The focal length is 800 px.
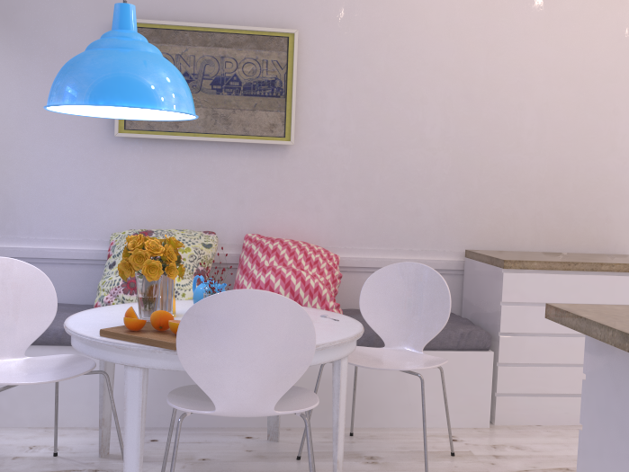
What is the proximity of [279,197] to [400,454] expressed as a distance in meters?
1.66

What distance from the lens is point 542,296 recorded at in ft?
13.1

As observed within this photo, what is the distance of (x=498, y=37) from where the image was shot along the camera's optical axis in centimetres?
460

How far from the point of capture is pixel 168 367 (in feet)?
8.46

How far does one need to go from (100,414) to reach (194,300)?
635 mm

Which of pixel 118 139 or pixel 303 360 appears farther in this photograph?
pixel 118 139

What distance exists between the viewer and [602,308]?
2295mm

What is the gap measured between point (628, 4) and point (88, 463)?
3.85 meters

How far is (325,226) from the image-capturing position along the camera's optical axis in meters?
4.55

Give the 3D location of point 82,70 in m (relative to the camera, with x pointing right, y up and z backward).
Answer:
(-0.81, 0.58, -2.82)

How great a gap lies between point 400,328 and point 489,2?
2.10 metres

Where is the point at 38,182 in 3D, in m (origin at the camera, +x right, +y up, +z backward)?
(-1.50, 0.29, -4.37)

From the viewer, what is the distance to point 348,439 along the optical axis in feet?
12.1

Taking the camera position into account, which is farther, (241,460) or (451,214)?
(451,214)

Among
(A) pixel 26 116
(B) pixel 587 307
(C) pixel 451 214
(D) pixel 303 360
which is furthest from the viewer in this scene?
(C) pixel 451 214

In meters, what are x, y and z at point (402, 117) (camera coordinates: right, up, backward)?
(0.50, 0.68, -4.56)

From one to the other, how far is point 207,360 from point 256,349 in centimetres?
16

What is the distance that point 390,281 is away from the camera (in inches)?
144

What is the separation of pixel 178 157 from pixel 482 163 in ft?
5.71

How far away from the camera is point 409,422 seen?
12.8 feet

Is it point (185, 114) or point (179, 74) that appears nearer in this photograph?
point (179, 74)

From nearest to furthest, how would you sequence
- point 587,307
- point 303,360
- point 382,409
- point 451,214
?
point 587,307 → point 303,360 → point 382,409 → point 451,214

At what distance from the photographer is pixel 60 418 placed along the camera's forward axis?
3.72 meters
